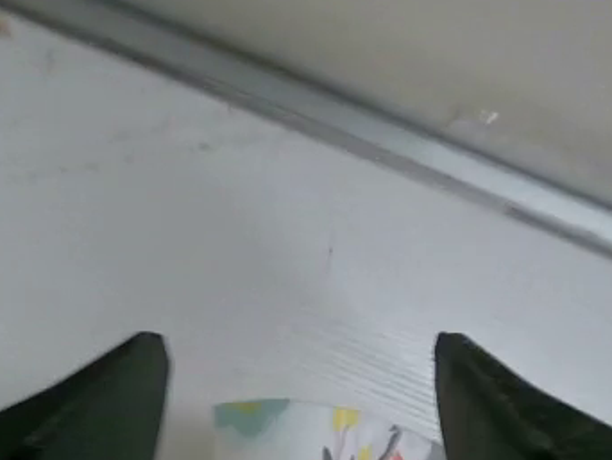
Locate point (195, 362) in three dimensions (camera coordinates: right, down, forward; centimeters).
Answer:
(-6.0, 7.3, 38.3)

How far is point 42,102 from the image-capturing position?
0.405m

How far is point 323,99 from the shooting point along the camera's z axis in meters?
0.432

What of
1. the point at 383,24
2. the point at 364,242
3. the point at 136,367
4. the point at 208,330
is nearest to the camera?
the point at 136,367

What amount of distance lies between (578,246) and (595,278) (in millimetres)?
22

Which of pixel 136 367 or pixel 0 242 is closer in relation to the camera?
pixel 136 367

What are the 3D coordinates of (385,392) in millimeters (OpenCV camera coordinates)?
(45, 93, 395)

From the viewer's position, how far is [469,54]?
14.20 inches

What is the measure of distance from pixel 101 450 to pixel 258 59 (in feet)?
1.157

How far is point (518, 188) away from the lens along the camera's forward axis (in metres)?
0.439

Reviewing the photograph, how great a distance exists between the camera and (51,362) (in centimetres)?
37.1

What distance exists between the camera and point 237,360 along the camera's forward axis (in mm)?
386

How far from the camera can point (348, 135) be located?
1.410 ft

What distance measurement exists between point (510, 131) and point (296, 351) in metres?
0.181

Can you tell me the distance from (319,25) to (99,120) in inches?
5.37

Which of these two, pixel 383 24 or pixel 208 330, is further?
pixel 208 330

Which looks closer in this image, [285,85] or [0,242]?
[0,242]

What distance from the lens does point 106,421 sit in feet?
0.358

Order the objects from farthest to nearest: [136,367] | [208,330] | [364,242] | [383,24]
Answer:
[364,242] > [208,330] > [383,24] > [136,367]

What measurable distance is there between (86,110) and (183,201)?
0.076 meters

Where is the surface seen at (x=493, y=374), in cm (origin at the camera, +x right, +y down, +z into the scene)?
(3.1, 2.4, 11.3)

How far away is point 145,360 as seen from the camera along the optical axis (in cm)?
13.3

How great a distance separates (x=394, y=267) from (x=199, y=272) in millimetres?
114
